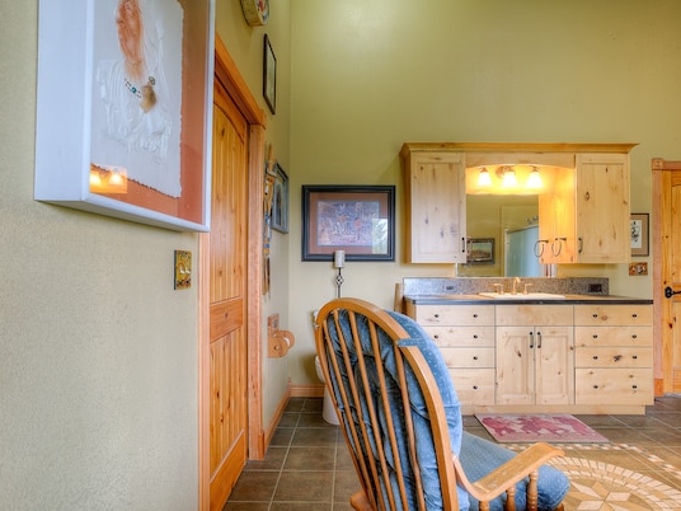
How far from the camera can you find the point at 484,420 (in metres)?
2.99

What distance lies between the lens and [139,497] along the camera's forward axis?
1.04 meters

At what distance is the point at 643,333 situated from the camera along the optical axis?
3.10 metres

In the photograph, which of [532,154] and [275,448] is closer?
[275,448]

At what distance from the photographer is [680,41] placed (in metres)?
3.69

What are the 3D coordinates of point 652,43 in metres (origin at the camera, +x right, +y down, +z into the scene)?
(2.84, -1.93, 3.69)

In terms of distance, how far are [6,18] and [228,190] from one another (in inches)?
55.9

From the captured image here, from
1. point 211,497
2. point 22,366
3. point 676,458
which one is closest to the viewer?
point 22,366

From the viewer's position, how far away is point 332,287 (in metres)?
3.65

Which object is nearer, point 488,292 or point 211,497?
point 211,497

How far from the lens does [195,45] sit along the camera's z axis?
4.07 ft

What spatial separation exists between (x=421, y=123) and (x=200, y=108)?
277 centimetres

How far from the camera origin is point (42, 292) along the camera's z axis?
0.68 m

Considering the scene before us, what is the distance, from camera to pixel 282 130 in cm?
330

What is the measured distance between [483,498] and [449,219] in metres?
2.63

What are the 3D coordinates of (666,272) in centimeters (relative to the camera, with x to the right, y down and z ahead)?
(298, 16, 370)

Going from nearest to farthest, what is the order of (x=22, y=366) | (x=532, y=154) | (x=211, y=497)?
(x=22, y=366) → (x=211, y=497) → (x=532, y=154)

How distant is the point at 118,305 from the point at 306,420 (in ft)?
7.83

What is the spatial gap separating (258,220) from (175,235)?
107 centimetres

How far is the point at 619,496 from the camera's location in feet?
6.62

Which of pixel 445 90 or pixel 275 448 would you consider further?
pixel 445 90

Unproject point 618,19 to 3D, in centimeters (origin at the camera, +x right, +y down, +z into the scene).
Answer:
(252, -214, 368)

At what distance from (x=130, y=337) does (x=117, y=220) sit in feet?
0.94
